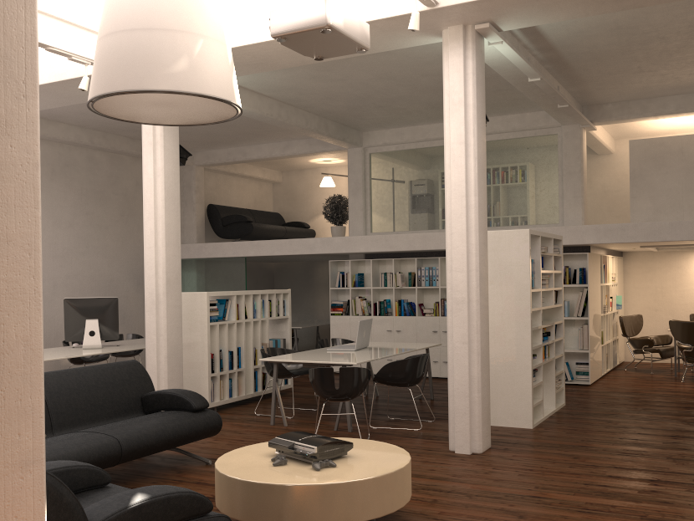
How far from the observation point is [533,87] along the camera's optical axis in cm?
1150

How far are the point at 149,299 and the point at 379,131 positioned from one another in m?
7.33

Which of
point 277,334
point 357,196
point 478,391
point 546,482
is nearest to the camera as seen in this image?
point 546,482

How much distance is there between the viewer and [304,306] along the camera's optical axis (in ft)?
71.6

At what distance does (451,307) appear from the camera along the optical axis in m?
8.71

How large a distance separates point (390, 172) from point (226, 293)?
19.1 ft

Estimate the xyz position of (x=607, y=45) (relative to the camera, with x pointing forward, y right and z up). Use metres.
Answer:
(10.52, 3.71, 3.06)

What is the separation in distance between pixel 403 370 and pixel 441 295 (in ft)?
17.3

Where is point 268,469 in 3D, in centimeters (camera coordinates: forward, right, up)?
(580, -61, -164)

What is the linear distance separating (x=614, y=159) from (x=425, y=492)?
1294 centimetres

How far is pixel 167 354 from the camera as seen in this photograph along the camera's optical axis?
35.7 ft

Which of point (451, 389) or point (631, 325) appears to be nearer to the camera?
point (451, 389)

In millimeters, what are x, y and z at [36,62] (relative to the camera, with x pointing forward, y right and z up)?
(3347, -1368, 872)

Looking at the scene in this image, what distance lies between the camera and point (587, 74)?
12.0 metres

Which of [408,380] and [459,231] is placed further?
[408,380]

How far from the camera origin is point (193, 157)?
61.6 feet

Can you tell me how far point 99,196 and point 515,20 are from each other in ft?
36.0

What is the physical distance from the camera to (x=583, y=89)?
509 inches

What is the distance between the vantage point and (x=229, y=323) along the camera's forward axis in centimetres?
1202

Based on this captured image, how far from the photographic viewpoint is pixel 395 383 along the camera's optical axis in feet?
33.3

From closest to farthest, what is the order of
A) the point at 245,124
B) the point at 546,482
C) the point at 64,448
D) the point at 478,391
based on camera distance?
1. the point at 64,448
2. the point at 546,482
3. the point at 478,391
4. the point at 245,124

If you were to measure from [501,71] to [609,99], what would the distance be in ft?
13.5
